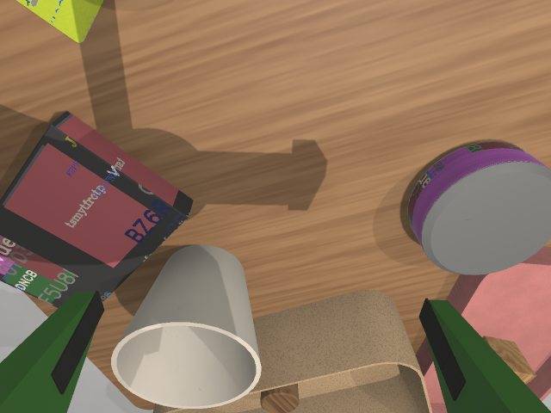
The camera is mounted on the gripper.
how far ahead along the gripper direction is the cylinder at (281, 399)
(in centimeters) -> about 9.1cm
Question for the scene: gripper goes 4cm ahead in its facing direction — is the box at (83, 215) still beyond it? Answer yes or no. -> yes
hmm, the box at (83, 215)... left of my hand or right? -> left
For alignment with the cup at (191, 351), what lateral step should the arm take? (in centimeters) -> left: 5.6cm
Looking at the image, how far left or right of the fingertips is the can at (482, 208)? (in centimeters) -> right: 12.4cm
